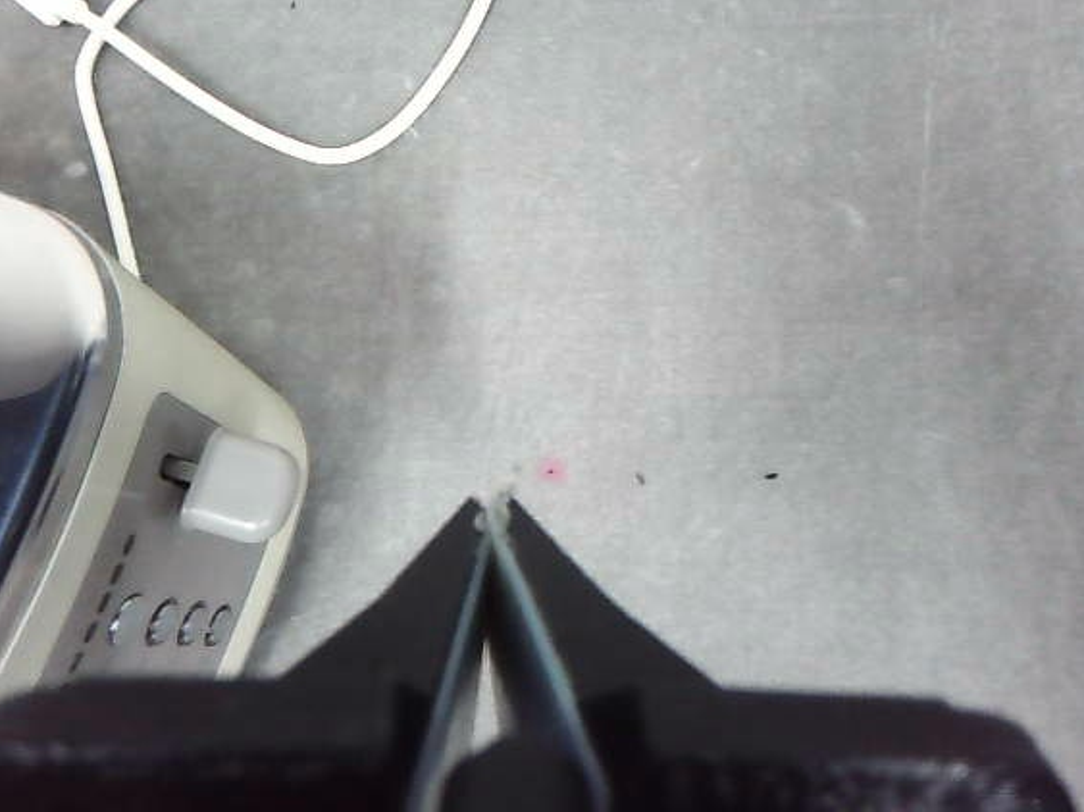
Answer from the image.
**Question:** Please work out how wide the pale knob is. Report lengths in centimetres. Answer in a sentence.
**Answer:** In reality, the pale knob is 2.6 cm wide.

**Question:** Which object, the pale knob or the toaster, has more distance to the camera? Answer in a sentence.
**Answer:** Of the pale knob and the toaster, the more distant from the viewpoint is the pale knob.

